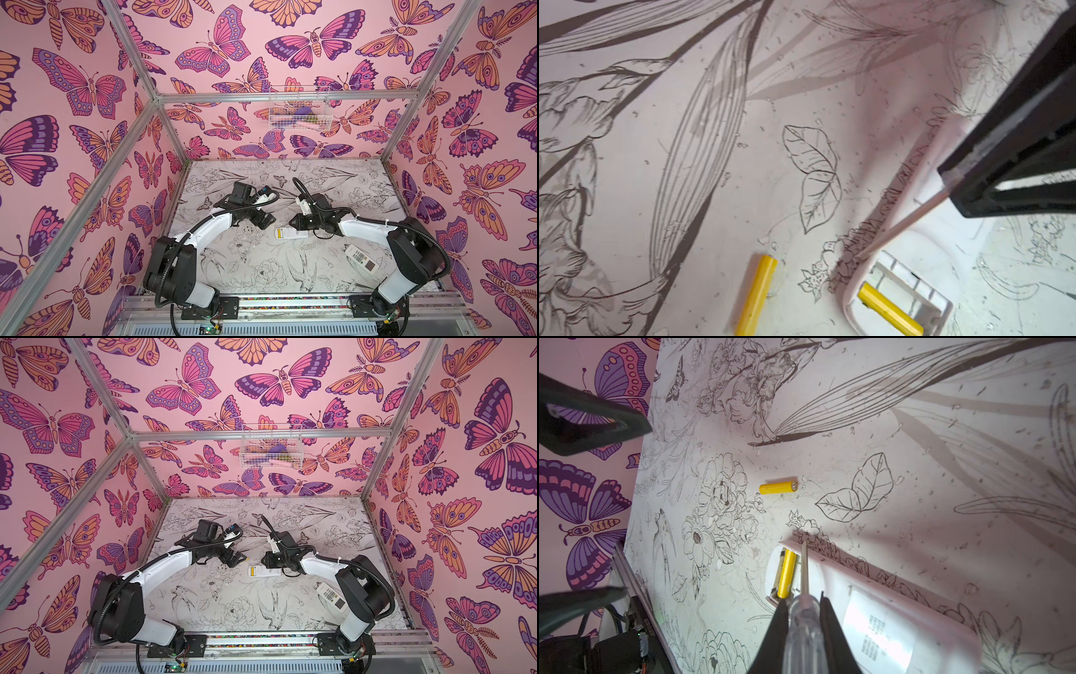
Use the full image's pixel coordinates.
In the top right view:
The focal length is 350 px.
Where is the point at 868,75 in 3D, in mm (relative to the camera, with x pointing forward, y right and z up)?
(254, 43, 61)

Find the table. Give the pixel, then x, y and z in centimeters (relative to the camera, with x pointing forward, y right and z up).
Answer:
(1028, 281), at (23.1, 14.2, -6.9)

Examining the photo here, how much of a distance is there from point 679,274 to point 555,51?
154 millimetres

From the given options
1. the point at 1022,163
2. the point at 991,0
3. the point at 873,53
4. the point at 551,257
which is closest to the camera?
the point at 1022,163

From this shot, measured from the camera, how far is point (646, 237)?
0.202 meters

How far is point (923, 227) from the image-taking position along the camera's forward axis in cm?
21.1

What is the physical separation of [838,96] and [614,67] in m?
0.146

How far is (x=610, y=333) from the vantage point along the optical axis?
0.186 m

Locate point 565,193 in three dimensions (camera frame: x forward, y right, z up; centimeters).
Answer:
(20.1, -13.9, -1.4)

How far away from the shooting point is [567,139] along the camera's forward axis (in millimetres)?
210

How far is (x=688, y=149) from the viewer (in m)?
0.219

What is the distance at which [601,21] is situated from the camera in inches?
9.19

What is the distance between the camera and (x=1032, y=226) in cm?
24.2

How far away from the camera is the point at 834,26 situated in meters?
0.260

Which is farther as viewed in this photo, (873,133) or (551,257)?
(873,133)

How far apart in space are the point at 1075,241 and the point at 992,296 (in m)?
0.075

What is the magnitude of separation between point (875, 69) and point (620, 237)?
0.635ft

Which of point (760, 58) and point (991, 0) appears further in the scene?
point (991, 0)
